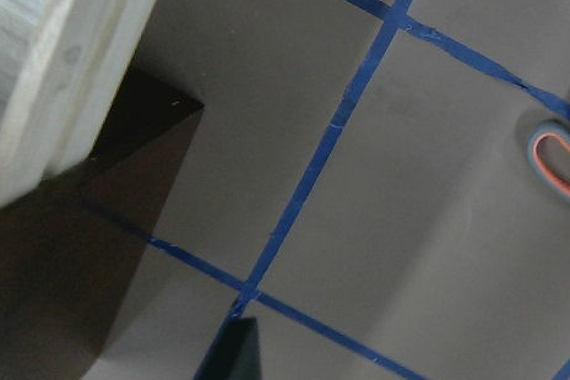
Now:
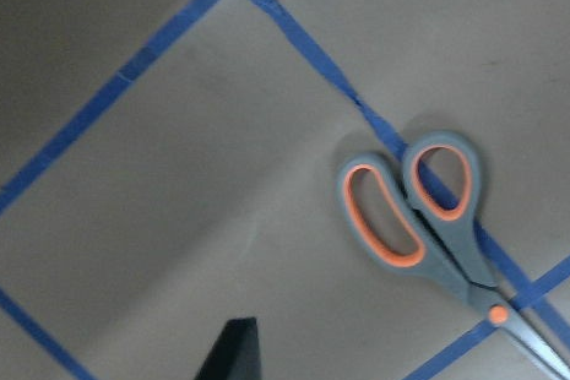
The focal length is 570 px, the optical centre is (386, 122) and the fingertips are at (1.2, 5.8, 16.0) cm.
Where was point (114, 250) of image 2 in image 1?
[368, 255]
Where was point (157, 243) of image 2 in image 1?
[398, 241]
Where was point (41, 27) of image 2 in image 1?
[263, 109]
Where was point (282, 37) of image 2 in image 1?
[447, 56]
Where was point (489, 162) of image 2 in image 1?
out of view
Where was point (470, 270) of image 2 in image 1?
out of view
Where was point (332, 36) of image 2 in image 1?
[486, 41]
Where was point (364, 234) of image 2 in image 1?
[561, 187]
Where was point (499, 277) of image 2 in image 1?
out of view
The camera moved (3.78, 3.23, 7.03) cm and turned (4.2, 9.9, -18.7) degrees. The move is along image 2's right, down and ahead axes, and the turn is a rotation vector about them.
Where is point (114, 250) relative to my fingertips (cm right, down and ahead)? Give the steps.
Match in image 1: (368, 255)
Lens distortion: small
With the camera's turn undone = (368, 255) rotated by (-4.2, -9.9, 18.7) degrees = (217, 274)
Parallax in x = 217 - 114 = 103 px
Pixels from centre = 217 - 386 = -169 px
Depth = (focal length × move right - pixels from centre × move ahead) / parallax = (570 × 3.78 - (-169) × 7.03) / 103 = (2154.6 - (-1188.07)) / 103 = 3342.67 / 103 = 32.5 cm
Right of the camera = (x - centre x) × depth / focal length = (114 - 386) × 32.5 / 570 = -15.5 cm
Down from the camera = (y - centre y) × depth / focal length = (250 - 122) × 32.5 / 570 = 7.3 cm
From the fingertips = (right, down, depth) - fingertips = (-15.5, 7.3, 32.5) - (1.2, 5.8, 16.0) = (-16.7, 1.5, 16.5) cm
Is that point where the fingertips would close? no
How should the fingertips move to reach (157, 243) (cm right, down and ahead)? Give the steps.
Match in image 1: (398, 241)
Lens distortion: small
With the camera's turn undone = (398, 241) rotated by (-4.2, -9.9, 18.7) degrees = (252, 268)
Parallax in x = 252 - 157 = 95 px
Pixels from centre = 252 - 386 = -134 px
Depth = (focal length × move right - pixels from centre × move ahead) / parallax = (570 × 3.78 - (-134) × 7.03) / 95 = (2154.6 - (-942.02)) / 95 = 3096.62 / 95 = 32.6 cm
Right of the camera = (x - centre x) × depth / focal length = (157 - 386) × 32.6 / 570 = -13.1 cm
Down from the camera = (y - centre y) × depth / focal length = (243 - 122) × 32.6 / 570 = 6.9 cm
From the fingertips = (right, down, depth) - fingertips = (-13.1, 6.9, 32.6) - (1.2, 5.8, 16.0) = (-14.3, 1.1, 16.6) cm
Is that point where the fingertips would close? no
